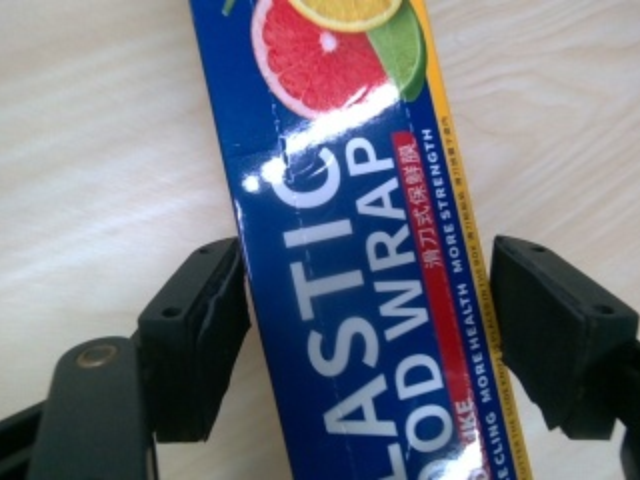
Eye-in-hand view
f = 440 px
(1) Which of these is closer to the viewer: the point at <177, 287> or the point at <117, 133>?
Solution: The point at <177, 287>.
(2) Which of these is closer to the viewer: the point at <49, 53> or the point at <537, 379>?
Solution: The point at <537, 379>.
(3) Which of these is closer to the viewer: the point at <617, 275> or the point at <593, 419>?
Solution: The point at <593, 419>.
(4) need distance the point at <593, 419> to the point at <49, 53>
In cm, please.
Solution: 15.7cm.
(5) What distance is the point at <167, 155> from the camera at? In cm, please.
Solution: 13.0cm.
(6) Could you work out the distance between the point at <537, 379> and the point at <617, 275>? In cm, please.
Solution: 11.5cm.
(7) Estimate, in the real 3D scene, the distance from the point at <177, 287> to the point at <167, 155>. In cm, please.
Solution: 6.5cm.
